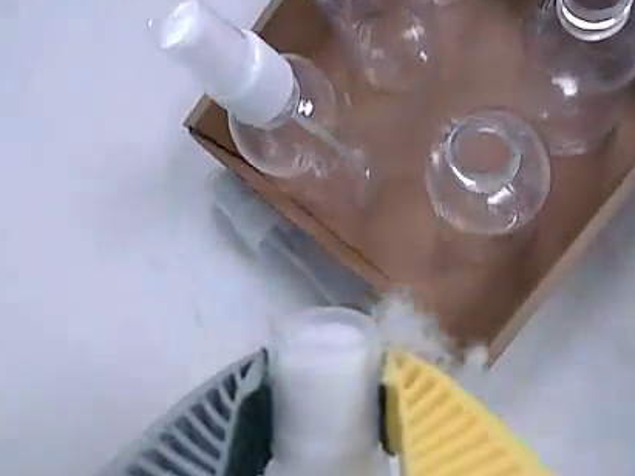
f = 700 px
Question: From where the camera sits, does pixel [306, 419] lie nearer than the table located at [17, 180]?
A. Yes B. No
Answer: A

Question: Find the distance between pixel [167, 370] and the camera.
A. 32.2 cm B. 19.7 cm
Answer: A

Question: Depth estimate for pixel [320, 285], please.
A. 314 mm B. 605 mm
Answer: A

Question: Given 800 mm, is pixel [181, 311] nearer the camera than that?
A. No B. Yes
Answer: B

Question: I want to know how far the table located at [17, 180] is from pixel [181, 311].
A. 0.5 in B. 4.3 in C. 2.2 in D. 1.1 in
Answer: B

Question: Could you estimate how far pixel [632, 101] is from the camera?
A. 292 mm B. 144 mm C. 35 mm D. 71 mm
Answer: A

